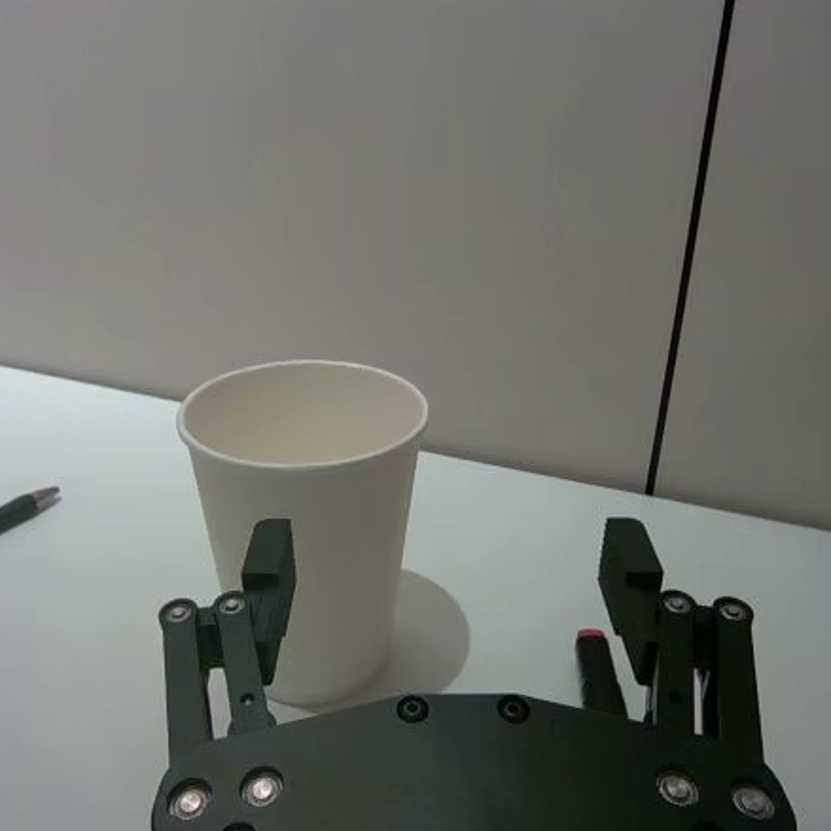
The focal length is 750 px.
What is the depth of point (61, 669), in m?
0.298
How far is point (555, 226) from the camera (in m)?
0.394
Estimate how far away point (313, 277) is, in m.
0.460
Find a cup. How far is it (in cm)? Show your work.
Position in the image: (307, 442)
Edges: (288, 362), (372, 677)
Size in pixels = sqrt((372 - 288)**2 + (677 - 362)**2) = 326 px
Actual size ~ 12.9 cm
Distance from the camera = focal length * actual size / size in pixels = 750 * 12.9 / 326 = 29.7 cm
